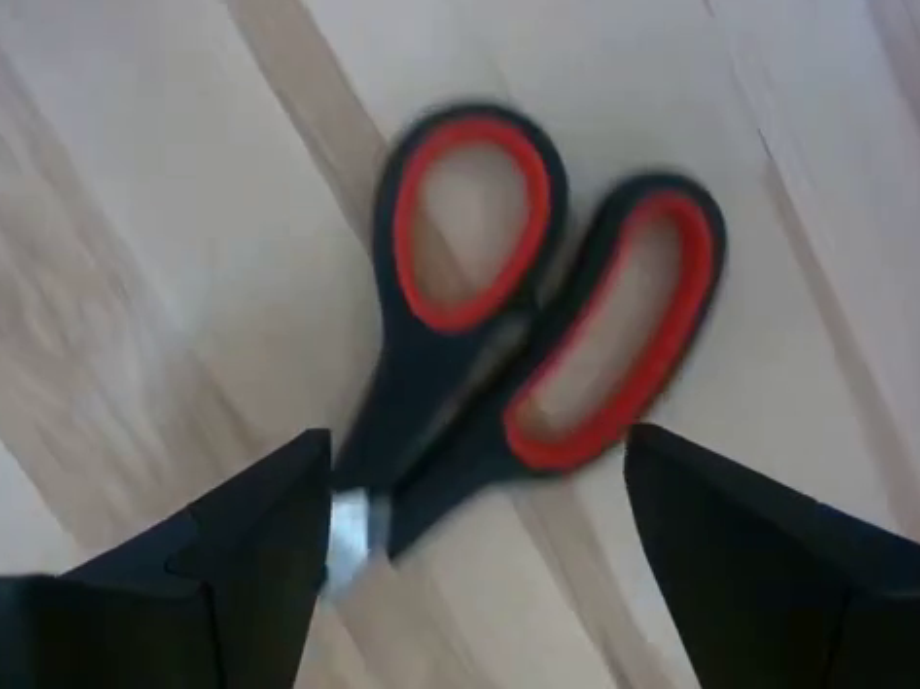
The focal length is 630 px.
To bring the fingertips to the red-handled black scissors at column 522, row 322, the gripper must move 13 mm right, 11 mm up and 40 mm forward.
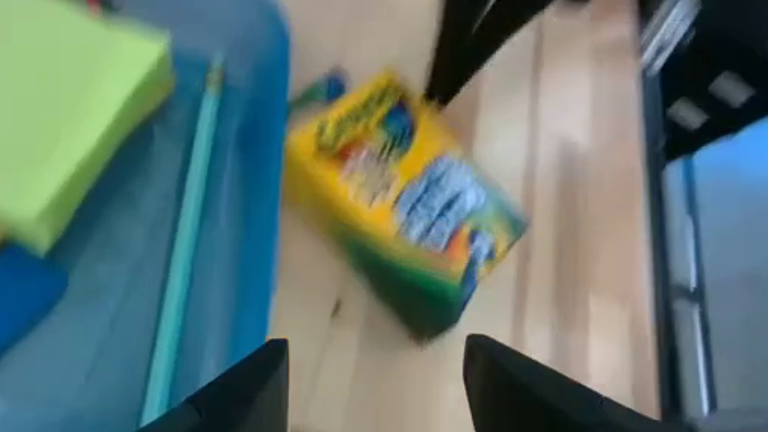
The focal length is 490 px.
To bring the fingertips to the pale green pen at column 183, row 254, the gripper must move 64 mm left, 1 mm up and 72 mm forward.
